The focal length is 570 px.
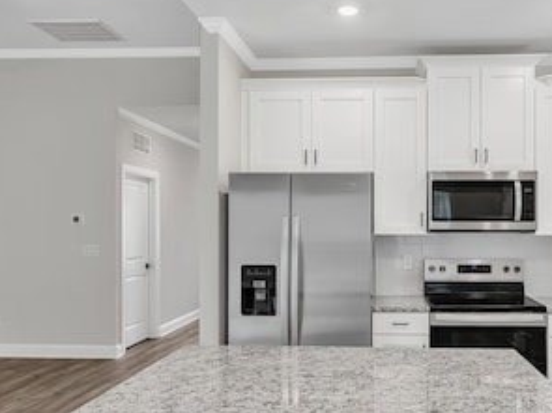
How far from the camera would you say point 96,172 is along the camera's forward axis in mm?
5994

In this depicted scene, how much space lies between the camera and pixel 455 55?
4.10m

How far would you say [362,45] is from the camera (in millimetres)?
4106

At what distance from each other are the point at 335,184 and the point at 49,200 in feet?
11.6

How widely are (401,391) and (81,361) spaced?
485 centimetres

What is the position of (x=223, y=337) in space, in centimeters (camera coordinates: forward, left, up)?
(377, 33, -86)

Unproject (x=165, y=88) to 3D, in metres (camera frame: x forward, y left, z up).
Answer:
(5.80, 1.02, 1.11)

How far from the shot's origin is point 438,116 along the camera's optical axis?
387 cm

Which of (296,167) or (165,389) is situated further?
(296,167)

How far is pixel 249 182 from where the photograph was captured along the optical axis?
3714 millimetres

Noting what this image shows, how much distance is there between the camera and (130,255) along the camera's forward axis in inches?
269

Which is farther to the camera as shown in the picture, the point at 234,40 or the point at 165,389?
the point at 234,40

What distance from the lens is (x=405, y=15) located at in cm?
351

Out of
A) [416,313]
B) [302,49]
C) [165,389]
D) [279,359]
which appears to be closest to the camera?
[165,389]

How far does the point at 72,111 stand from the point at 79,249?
1353mm

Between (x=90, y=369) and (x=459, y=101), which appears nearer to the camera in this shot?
(x=459, y=101)

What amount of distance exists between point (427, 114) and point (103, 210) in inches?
137

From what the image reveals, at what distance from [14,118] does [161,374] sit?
4.94m

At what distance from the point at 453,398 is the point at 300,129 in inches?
111

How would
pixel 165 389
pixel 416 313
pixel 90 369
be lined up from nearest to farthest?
1. pixel 165 389
2. pixel 416 313
3. pixel 90 369

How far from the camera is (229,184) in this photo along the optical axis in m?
3.81

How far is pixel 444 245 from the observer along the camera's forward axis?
4116 mm

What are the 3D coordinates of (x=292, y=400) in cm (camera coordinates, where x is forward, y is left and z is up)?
(155, -5, -54)
